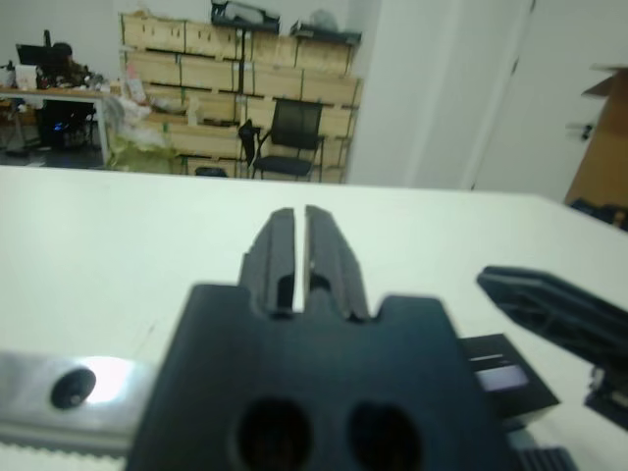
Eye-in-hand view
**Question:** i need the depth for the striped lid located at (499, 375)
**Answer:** 7.8 inches

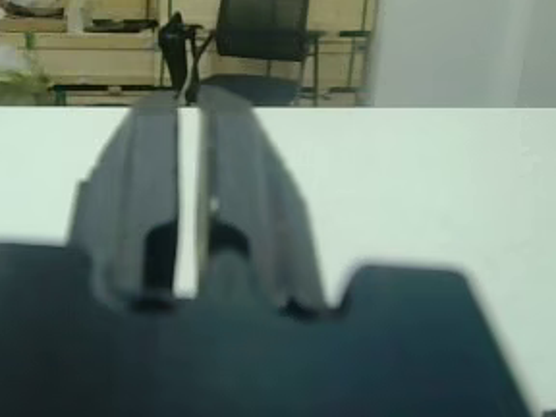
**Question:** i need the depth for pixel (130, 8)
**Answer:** 101.1 inches

